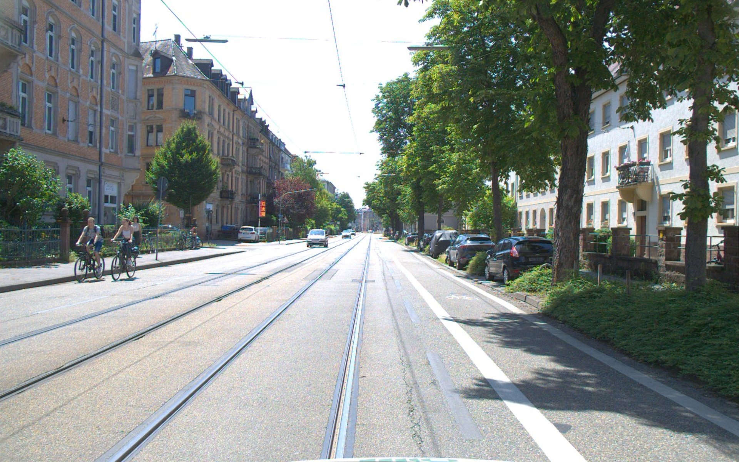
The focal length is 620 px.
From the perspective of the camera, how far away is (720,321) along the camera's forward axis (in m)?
7.31

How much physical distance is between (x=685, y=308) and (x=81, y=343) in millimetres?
7747

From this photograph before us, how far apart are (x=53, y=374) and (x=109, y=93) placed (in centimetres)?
3806

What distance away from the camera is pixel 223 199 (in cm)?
7066

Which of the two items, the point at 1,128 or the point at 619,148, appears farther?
the point at 619,148

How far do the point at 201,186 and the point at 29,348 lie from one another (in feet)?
136

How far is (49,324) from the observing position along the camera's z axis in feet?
30.8

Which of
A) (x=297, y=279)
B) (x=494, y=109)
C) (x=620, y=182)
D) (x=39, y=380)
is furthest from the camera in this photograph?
(x=620, y=182)

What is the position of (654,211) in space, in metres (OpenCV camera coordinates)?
(14.56, -0.78, 32.50)

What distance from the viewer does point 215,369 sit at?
22.0ft

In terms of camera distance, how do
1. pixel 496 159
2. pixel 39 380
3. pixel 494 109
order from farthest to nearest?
pixel 496 159
pixel 494 109
pixel 39 380

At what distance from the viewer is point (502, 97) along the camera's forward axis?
21.8 m

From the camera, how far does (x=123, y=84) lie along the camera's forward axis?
4247 centimetres

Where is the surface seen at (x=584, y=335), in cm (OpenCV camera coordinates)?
(328, 161, 976)

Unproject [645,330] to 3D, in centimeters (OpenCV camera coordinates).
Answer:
(367, 134, 844)

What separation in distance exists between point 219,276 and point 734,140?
825 inches

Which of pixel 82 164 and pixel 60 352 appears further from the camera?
pixel 82 164

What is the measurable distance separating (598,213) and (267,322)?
112 feet

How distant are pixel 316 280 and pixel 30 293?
7.92 meters

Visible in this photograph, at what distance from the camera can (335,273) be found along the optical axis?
833 inches

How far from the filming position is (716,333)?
7220 mm

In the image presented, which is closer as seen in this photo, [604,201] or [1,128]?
[1,128]

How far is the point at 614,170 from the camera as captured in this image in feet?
124
